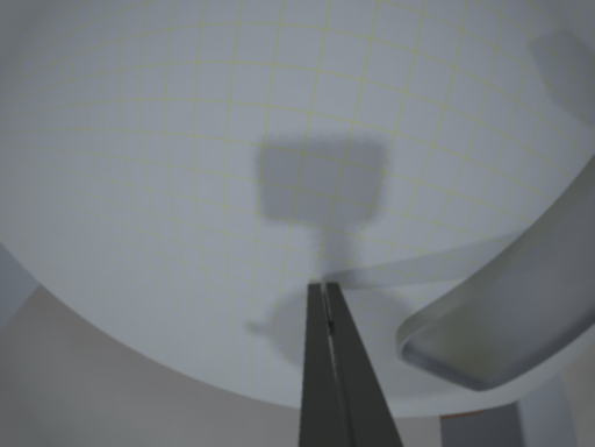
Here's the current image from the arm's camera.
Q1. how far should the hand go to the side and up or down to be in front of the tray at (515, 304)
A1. Move 4.7in to the right and 0.5in down to align with the tray.

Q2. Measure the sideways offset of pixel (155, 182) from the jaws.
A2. 3.1in to the left or so.

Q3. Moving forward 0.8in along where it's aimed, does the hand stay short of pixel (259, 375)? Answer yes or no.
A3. Yes.

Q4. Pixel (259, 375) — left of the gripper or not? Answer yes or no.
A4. Yes.

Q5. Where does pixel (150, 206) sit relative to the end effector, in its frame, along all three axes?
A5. Shift 3.4in to the left, 1.5in up and 0.5in forward.

